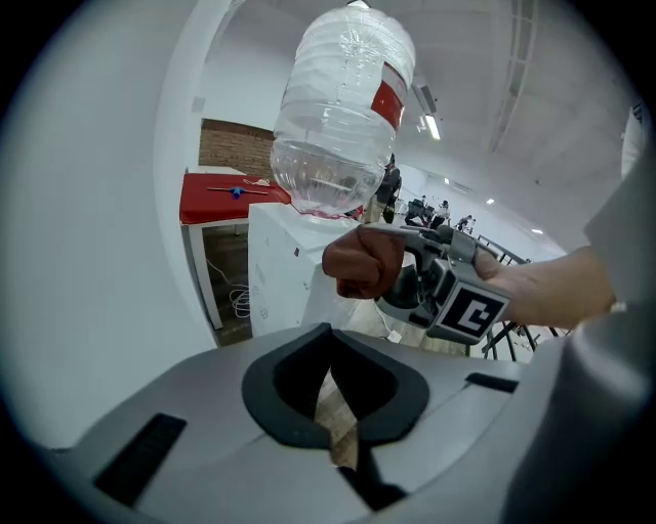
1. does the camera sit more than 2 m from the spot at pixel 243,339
No
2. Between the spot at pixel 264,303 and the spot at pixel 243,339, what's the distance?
About 0.596 m
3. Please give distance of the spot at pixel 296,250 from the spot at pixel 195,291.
About 0.534 m
